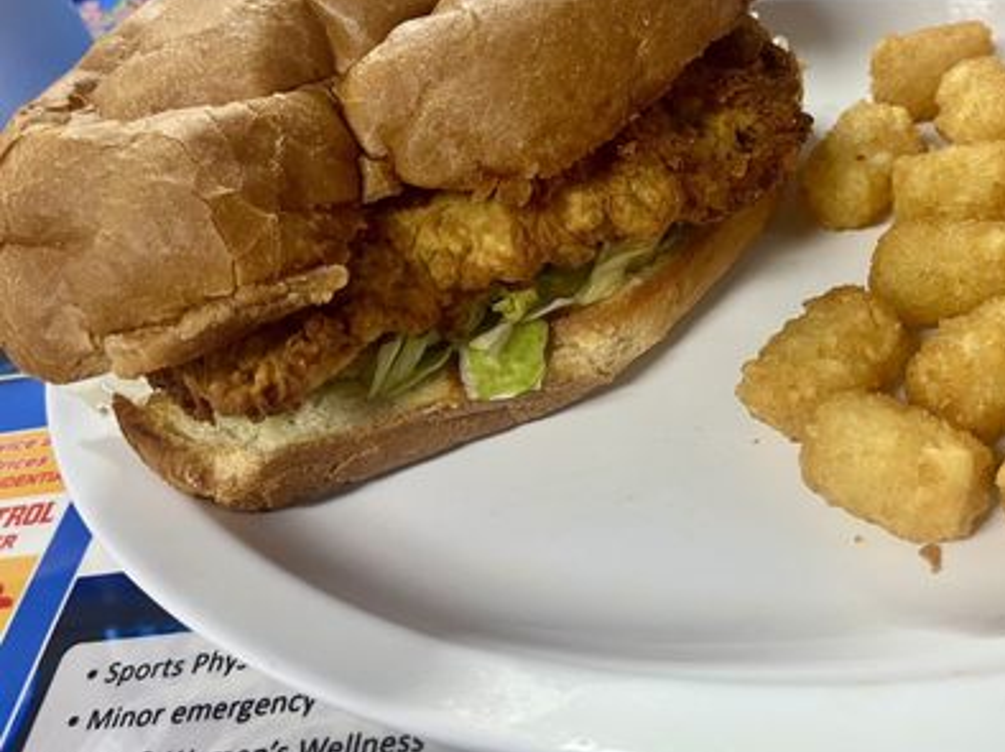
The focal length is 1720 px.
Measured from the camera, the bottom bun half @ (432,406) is 38 cm away.
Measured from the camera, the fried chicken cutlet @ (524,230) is 38 cm away.
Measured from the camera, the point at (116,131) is 35 cm away.
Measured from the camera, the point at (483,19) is 36 cm away.
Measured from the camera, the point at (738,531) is 36 cm away.
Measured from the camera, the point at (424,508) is 38 cm away.
